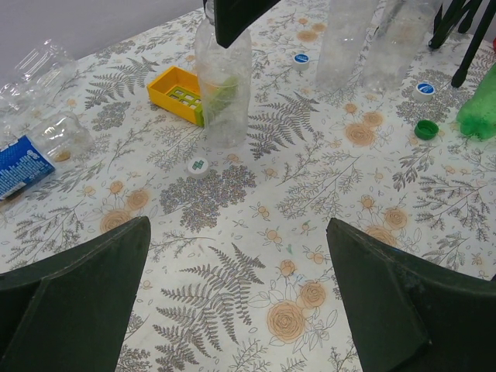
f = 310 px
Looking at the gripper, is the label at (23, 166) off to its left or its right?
left
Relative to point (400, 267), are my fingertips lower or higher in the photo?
higher
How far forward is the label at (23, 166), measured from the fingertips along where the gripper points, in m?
roughly 0.183 metres
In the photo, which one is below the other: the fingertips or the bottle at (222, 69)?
the fingertips
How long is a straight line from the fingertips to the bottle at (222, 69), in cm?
roughly 23.6 centimetres
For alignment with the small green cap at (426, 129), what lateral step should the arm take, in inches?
right by 10.9 inches
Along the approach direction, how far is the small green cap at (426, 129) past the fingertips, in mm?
roughly 276 millimetres
